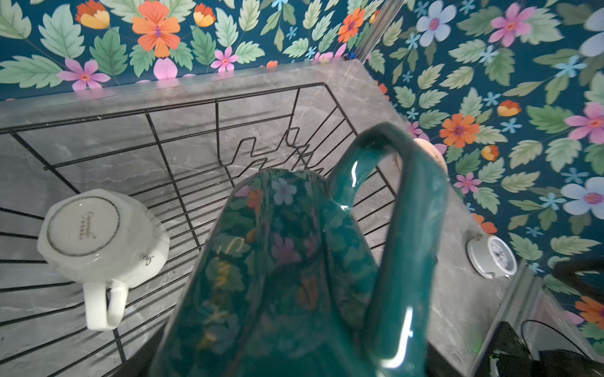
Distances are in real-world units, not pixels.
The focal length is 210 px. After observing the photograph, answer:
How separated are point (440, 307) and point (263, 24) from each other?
0.66 meters

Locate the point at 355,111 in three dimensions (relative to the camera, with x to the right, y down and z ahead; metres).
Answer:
(0.174, -0.200, 0.563)

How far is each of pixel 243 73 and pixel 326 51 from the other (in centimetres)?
27.1

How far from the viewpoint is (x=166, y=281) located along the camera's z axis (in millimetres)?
281

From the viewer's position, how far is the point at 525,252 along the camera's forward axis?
559 mm

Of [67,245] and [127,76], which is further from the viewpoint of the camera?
[127,76]

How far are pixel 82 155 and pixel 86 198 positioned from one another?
7.73 inches

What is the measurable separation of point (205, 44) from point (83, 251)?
0.40 meters

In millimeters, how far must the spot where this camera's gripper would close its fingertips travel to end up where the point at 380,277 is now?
58

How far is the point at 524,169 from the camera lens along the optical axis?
0.51 meters

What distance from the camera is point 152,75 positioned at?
0.40 m

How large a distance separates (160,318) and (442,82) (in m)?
0.78

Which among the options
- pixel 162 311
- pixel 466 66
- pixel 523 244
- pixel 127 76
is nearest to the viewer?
pixel 162 311

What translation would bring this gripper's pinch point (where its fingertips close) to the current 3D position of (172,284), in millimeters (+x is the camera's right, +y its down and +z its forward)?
(-157, 66, 188)

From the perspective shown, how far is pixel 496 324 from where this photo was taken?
1.470ft

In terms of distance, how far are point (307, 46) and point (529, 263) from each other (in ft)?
2.63

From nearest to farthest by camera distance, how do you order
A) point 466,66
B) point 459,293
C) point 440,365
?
point 440,365, point 459,293, point 466,66

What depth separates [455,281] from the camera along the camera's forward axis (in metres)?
0.46

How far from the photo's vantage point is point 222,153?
0.39 m

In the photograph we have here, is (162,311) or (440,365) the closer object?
(440,365)

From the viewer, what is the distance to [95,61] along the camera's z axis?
13.37 inches

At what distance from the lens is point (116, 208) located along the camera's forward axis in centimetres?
17.9

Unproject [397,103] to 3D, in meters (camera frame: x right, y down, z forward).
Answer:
(0.348, -0.266, 0.681)

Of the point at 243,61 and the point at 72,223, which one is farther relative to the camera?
the point at 243,61

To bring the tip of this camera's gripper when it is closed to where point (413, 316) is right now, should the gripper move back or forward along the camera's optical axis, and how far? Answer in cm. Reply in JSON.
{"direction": "back", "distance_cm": 4.8}

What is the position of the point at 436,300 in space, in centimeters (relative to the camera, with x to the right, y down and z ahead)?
(29.5, 20.6, 42.2)

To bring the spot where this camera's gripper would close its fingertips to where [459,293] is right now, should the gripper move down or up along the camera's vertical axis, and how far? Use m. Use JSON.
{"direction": "down", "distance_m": 0.154}
